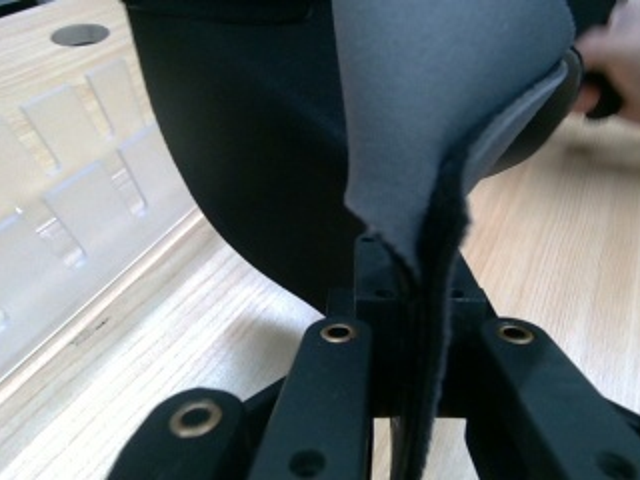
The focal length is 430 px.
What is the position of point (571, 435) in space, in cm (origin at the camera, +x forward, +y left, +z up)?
(4.8, -3.0, -2.3)

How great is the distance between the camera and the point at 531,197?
11.16 inches

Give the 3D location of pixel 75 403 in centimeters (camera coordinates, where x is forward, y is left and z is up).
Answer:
(19.5, 10.5, -7.0)

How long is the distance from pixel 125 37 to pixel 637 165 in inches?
18.26

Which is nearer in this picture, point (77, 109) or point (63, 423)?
point (63, 423)

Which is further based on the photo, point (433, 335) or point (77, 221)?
point (77, 221)

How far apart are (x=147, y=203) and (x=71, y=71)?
0.748ft

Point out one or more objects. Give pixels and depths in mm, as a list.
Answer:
- soft case (435,121): 65 mm

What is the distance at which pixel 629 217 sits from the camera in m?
0.270

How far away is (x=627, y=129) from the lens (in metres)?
0.340

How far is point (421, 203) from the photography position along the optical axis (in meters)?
0.069

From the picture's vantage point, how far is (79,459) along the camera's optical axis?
0.591 feet

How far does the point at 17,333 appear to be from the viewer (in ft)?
0.644

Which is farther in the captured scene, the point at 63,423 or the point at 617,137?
the point at 617,137

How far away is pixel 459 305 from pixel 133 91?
0.262m

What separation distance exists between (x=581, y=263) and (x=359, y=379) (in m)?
0.238

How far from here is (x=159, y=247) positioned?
0.253 meters

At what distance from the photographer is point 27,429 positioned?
18.8 centimetres
